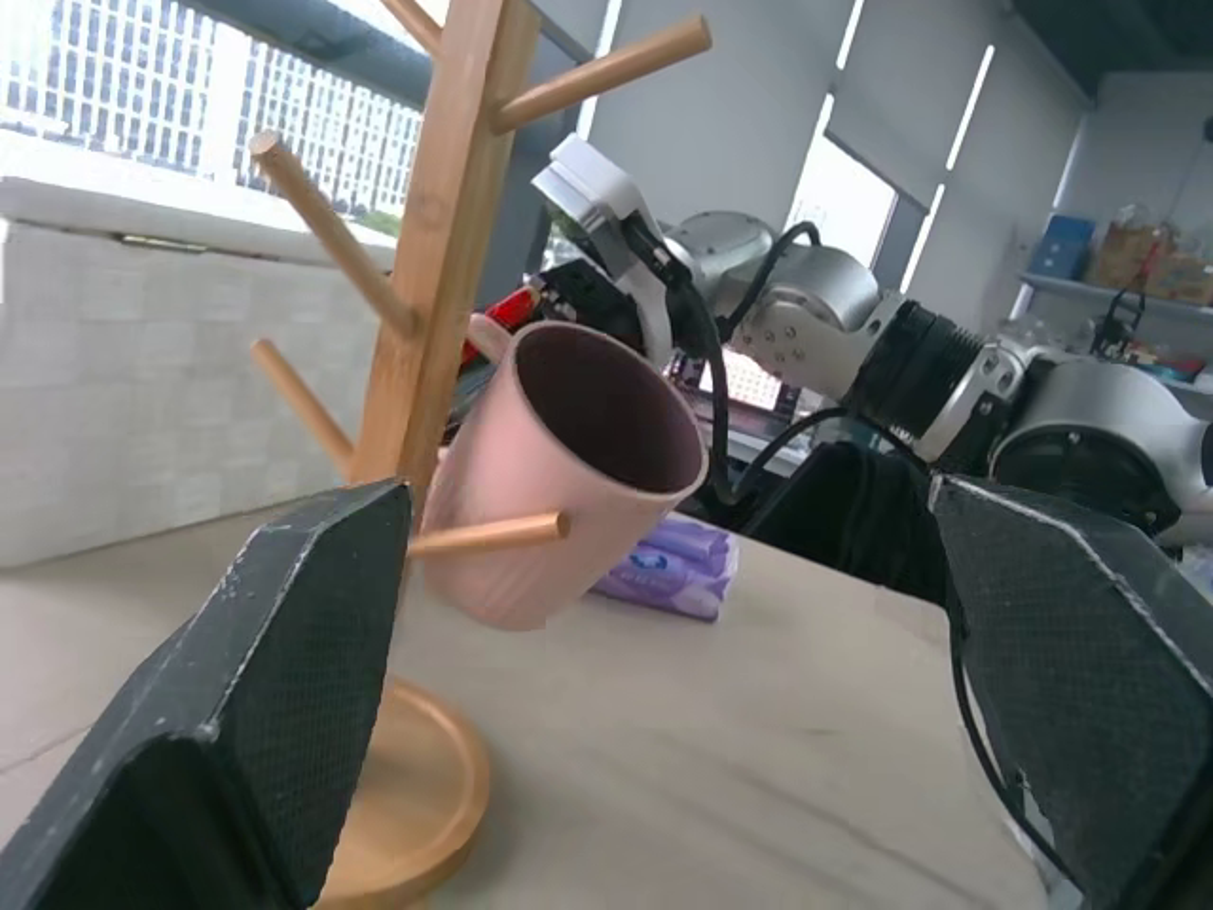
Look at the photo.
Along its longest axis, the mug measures 11 cm.
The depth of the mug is 23 cm.
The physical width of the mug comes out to 7 cm.
